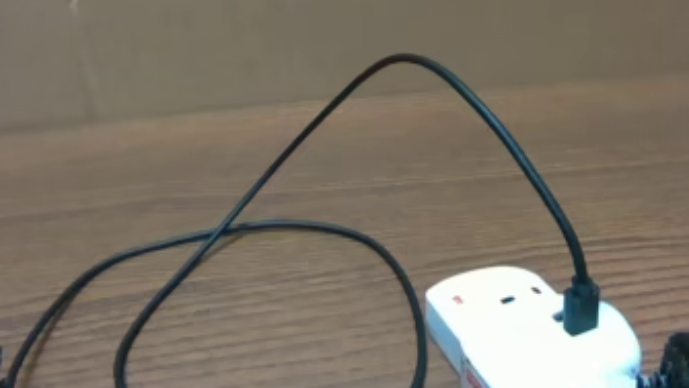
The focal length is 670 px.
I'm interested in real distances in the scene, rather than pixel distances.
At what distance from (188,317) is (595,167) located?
31.7 cm

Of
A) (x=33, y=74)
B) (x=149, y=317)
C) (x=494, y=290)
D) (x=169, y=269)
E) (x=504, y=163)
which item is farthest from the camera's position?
(x=33, y=74)

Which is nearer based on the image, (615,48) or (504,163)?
(504,163)

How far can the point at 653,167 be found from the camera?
1.654ft

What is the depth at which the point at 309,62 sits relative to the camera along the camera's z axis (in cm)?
62.2

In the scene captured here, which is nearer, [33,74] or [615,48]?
[33,74]

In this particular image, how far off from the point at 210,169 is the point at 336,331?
21.4cm

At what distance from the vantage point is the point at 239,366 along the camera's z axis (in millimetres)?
354

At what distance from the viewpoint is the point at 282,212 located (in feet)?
1.57

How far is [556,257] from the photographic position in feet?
1.37

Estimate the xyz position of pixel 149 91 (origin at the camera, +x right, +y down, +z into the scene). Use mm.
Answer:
(-185, -97, 622)

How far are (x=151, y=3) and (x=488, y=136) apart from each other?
1.046 ft

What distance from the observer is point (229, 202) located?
49.2 cm

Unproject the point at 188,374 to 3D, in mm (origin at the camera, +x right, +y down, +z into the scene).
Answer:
(-80, 92, 352)

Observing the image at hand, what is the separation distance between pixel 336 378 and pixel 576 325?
126 millimetres

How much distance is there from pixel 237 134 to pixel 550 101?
0.29 metres

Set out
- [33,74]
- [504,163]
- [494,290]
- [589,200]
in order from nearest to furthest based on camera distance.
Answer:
1. [494,290]
2. [589,200]
3. [504,163]
4. [33,74]

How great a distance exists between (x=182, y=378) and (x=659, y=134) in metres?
0.42

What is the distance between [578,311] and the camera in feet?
0.90

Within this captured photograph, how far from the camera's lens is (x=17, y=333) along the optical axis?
0.39 meters

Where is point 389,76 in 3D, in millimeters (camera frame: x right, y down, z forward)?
(44, -114, 640)

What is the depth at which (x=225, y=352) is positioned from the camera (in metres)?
0.36

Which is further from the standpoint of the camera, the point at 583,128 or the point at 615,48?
the point at 615,48
